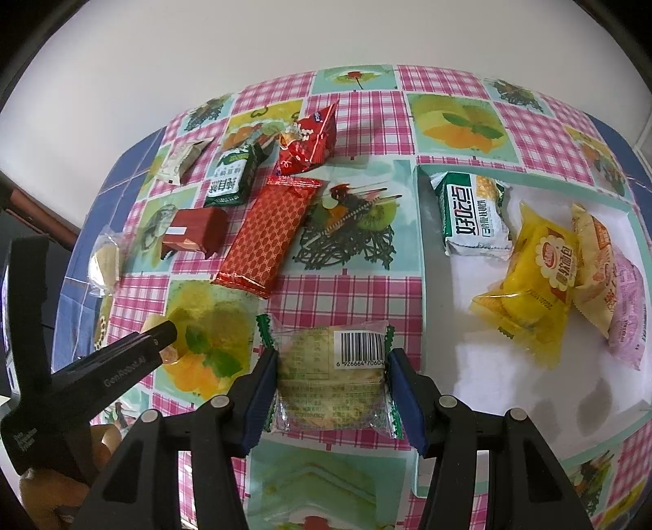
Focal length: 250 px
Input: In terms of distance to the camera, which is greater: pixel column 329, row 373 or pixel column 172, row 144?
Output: Pixel column 172, row 144 lies farther out.
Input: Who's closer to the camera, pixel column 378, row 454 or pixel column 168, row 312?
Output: That would be pixel column 378, row 454.
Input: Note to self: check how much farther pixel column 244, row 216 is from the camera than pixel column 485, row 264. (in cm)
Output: It's 6.7 centimeters deeper.
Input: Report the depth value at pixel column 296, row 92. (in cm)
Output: Pixel column 296, row 92 sits about 27.0 centimeters away.
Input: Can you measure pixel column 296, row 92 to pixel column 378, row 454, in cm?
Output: Looks like 41.4 centimeters.
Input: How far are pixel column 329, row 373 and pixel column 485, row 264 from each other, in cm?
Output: Best guess: 14.2 centimeters.
